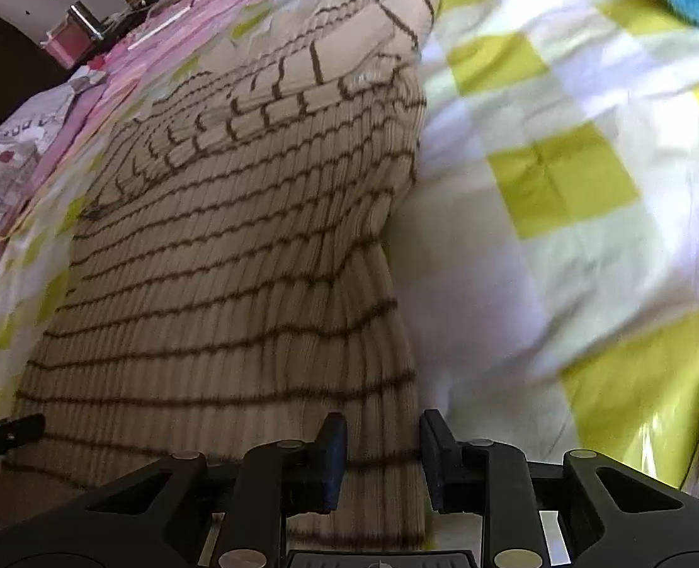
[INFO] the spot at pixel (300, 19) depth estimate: 404 millimetres
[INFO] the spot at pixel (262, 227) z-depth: 256 millimetres
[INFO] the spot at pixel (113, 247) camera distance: 355 millimetres
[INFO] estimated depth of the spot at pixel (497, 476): 77 millimetres
